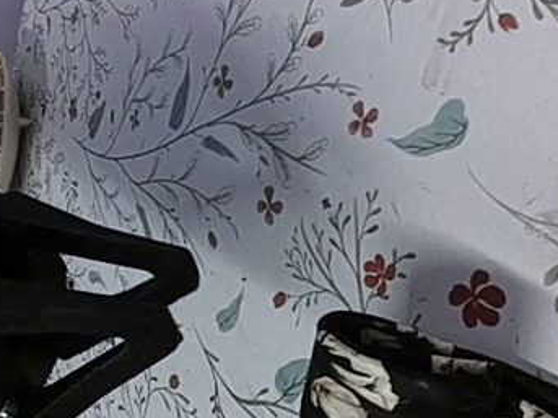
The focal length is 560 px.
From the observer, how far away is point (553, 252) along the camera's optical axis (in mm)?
128

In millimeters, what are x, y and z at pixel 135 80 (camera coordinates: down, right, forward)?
(-73, -82, 304)

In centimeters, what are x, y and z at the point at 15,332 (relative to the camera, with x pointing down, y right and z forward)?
(3.6, -8.0, 15.2)

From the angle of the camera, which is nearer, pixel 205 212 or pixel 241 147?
pixel 241 147

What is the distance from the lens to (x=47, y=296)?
151 mm

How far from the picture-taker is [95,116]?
351 mm

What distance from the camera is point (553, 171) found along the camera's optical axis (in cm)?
12.8

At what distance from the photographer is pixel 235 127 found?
0.757 ft

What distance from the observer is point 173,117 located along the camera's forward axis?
26.9cm

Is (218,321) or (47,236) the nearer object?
(47,236)

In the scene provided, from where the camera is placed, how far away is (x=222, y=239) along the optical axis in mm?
238

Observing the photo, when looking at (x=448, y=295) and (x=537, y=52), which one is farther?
(x=448, y=295)

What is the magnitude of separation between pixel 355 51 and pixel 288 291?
3.54 inches

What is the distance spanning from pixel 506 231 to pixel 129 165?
8.88 inches

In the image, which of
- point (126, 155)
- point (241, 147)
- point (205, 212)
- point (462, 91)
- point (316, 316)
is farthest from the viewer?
point (126, 155)

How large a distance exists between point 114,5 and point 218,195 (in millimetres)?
178

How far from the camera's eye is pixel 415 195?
0.529 ft

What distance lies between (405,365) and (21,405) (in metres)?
0.127

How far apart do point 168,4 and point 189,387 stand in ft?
0.648

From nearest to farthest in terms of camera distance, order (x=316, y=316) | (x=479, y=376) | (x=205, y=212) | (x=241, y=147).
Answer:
(x=479, y=376)
(x=316, y=316)
(x=241, y=147)
(x=205, y=212)

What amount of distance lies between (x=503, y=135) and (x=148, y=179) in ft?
0.652

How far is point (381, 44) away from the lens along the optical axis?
171 millimetres

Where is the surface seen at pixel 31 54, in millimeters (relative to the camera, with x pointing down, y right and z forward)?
(-150, -239, 488)
